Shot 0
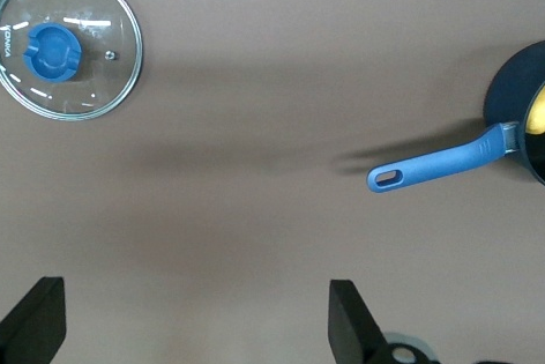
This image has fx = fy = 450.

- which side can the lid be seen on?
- left
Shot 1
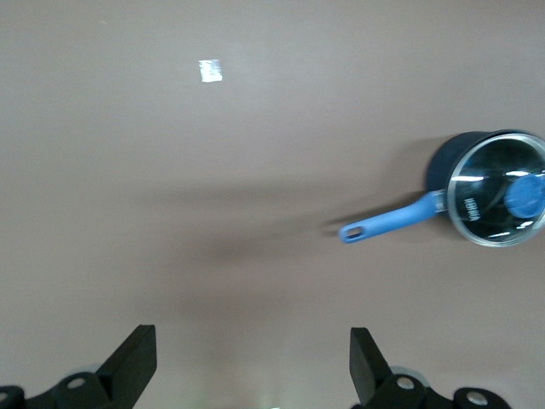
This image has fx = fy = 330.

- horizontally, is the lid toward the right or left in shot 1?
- right
